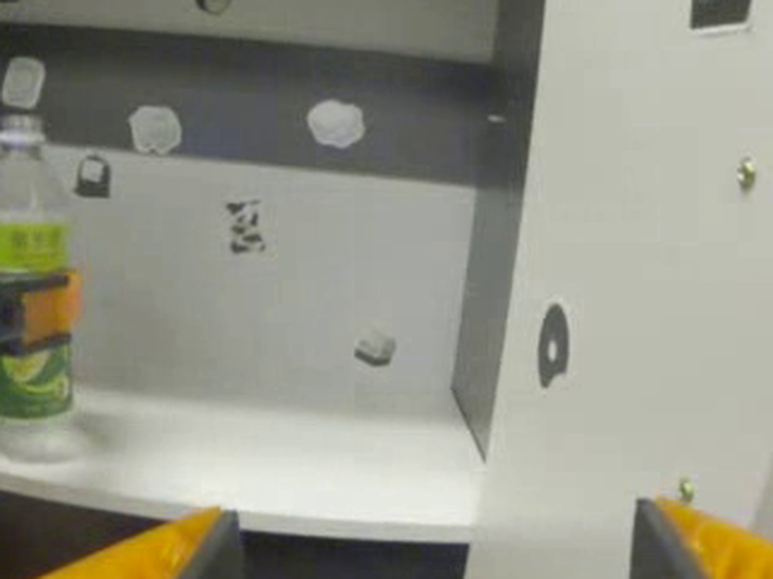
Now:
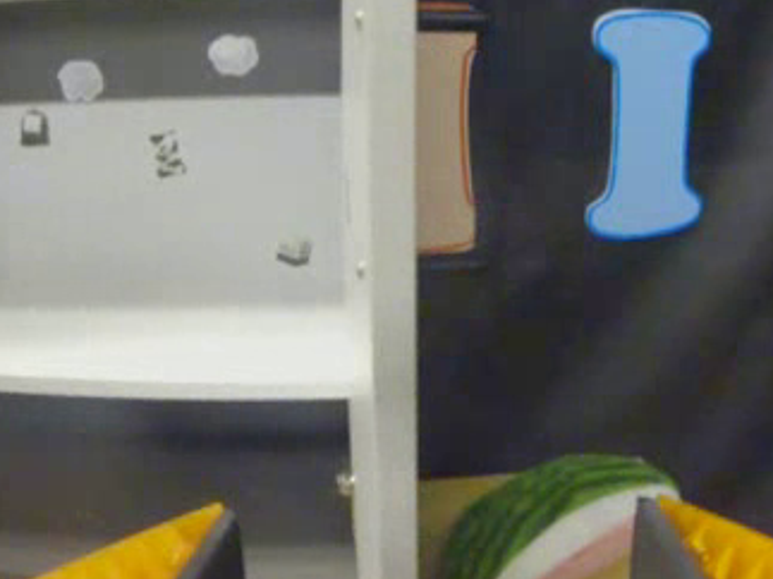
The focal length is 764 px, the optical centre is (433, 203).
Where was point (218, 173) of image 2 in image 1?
[300, 255]
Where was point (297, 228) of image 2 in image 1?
[382, 325]
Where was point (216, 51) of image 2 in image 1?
[317, 116]
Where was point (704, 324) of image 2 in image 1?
out of view
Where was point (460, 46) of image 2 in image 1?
hidden
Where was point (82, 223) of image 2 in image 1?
[133, 292]
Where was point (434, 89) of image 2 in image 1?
hidden
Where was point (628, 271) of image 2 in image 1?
hidden
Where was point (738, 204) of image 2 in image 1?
out of view
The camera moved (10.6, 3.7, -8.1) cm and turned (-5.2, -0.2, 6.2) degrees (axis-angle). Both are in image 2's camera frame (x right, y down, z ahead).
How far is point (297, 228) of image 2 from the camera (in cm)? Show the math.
Match in image 1: (382, 325)
Lens distortion: too large to triangulate
Depth ≈ 78.8 cm
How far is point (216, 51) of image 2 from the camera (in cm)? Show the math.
Match in image 1: (317, 116)
Lens distortion: too large to triangulate
Depth ≈ 73.8 cm
